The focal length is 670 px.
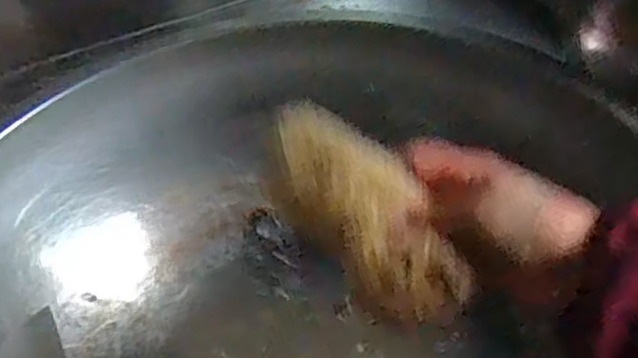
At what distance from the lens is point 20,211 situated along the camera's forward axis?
838 mm

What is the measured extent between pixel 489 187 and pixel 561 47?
1.762ft

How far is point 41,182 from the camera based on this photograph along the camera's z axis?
0.867 m

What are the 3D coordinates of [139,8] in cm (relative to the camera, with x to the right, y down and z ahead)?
(-33.1, -31.5, 124.3)

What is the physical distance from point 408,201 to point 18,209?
62.5 centimetres

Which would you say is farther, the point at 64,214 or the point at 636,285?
the point at 64,214

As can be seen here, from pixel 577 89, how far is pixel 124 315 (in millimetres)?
634

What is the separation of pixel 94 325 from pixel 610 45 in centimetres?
70.8

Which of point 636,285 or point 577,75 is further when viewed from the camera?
point 577,75

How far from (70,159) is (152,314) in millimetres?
235

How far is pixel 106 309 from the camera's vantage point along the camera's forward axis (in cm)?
87.5

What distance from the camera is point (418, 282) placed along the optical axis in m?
0.359

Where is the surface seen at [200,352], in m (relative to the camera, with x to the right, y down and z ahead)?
(-0.153, 0.224, 0.872)

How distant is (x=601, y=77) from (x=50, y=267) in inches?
27.72

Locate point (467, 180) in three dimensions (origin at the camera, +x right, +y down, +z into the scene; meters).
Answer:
(0.082, 0.001, 0.372)

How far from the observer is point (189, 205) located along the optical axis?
3.211 feet

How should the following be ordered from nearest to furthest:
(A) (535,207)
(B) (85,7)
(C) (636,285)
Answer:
(C) (636,285), (A) (535,207), (B) (85,7)

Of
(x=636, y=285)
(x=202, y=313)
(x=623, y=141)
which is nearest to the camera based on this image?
(x=636, y=285)

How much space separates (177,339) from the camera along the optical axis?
2.906 ft

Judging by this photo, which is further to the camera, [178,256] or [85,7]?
[85,7]

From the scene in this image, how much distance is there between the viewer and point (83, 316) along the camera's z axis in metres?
0.860

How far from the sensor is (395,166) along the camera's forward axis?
385 mm

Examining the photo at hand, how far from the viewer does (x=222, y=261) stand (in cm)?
95.4
